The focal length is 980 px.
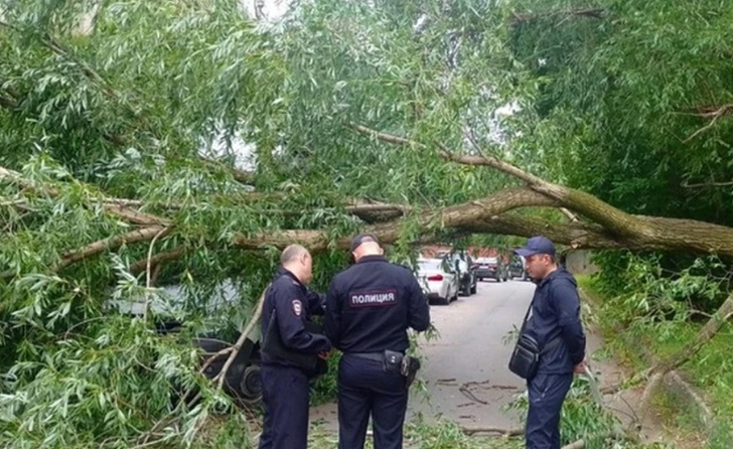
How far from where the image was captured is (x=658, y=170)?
1308cm

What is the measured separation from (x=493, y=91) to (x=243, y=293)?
2.76m

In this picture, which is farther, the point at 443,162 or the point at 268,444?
the point at 443,162

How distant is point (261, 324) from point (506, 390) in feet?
18.9

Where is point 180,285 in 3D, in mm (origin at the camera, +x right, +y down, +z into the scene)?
(-1509, 496, 8036)

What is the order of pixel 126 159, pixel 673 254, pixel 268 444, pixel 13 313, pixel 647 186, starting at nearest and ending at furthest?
1. pixel 268 444
2. pixel 13 313
3. pixel 126 159
4. pixel 673 254
5. pixel 647 186

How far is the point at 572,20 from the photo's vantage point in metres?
12.7

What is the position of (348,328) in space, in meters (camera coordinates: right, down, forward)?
(-0.10, 0.61, 5.71)

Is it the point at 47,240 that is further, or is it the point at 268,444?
the point at 47,240

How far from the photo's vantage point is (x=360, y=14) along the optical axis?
27.0 feet

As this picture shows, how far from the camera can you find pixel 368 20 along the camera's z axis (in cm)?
817

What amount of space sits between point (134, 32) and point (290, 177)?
1.79 m

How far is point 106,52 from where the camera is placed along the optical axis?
27.8 ft

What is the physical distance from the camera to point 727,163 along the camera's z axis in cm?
1133

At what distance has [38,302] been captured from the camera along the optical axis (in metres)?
6.71

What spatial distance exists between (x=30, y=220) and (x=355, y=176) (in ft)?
8.39

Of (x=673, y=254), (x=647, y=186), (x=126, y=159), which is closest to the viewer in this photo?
(x=126, y=159)

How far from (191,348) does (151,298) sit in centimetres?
47

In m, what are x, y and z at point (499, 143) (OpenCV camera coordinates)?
(1.16, -0.70, 8.48)

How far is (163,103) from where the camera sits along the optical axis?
846cm

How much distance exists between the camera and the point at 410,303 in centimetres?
574

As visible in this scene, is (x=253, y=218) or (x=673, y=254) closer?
(x=253, y=218)

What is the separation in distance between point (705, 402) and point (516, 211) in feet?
8.19
